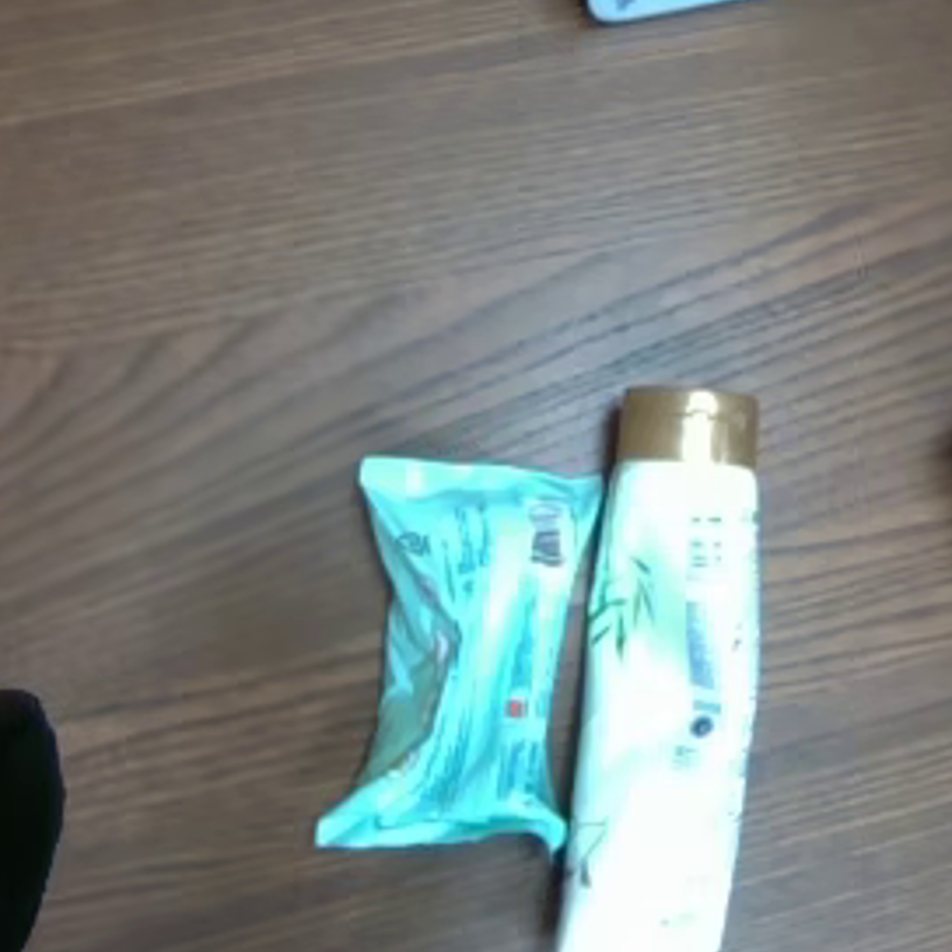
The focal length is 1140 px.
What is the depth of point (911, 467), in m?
0.438
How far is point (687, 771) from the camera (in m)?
0.360
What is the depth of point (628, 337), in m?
0.432
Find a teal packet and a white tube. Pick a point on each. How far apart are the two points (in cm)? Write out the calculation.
Teal packet: pixel (477, 526), depth ≈ 38.1 cm
White tube: pixel (673, 638), depth ≈ 36.7 cm
Gap in the image plane ≈ 7.3 cm
Depth gap = 38.1 - 36.7 = 1.4 cm
Total distance = sqrt(gap in the image plane^2 + depth gap^2) = sqrt(7.3^2 + 1.4^2) = 7.4 cm
